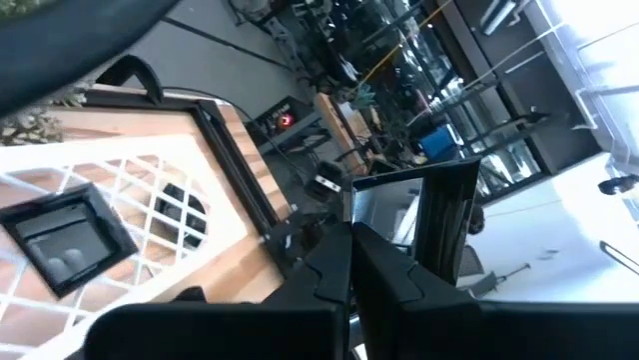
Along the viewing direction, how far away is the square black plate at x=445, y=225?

5.2 in

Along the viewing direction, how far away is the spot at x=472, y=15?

144.0 in

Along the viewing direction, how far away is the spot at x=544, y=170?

144.4 in

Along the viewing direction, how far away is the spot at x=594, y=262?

131.9 in

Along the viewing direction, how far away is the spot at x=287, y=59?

180.8 in

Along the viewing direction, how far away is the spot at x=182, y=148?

14.6 in

